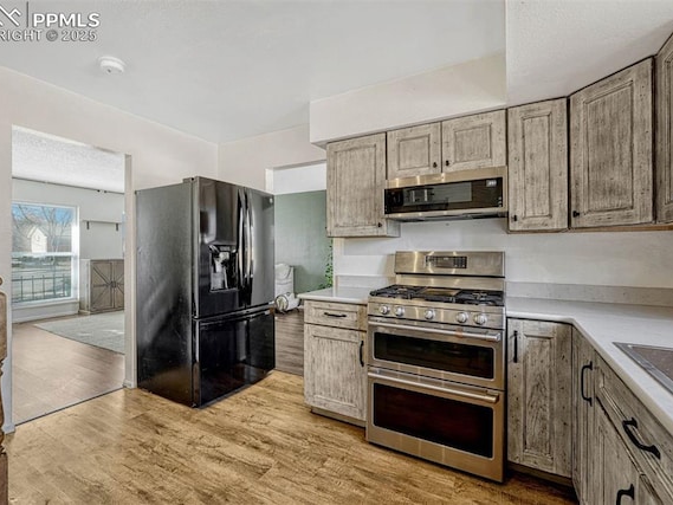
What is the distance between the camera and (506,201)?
84.3 inches

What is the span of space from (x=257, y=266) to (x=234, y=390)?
3.75 feet

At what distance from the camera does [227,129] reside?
139 inches

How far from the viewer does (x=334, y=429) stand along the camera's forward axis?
7.97 feet

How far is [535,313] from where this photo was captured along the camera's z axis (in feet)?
6.12

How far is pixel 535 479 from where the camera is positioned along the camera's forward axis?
6.32 feet

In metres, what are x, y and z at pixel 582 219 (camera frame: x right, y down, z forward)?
(1.43, -0.19, 2.01)

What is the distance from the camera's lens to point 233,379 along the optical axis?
9.90 feet

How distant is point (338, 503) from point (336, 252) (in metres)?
1.92

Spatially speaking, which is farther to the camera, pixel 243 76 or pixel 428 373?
pixel 243 76

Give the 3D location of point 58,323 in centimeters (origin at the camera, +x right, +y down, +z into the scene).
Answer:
(-476, 121, 574)

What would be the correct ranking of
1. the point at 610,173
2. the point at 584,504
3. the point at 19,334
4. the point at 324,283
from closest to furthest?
the point at 584,504 < the point at 610,173 < the point at 19,334 < the point at 324,283

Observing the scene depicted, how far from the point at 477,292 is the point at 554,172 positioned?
2.88ft

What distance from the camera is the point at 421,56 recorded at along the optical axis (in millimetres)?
2258

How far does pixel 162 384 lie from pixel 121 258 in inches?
214

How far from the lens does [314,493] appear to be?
180 centimetres

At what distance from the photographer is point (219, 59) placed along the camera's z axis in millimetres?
2262

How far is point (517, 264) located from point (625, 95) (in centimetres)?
113

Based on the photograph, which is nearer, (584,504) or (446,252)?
(584,504)

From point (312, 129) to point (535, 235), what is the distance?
190cm

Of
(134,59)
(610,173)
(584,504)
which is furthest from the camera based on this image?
(134,59)

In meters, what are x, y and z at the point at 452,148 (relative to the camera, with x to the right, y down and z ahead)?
(0.80, -0.72, 2.38)

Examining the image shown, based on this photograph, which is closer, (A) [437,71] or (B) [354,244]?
(A) [437,71]
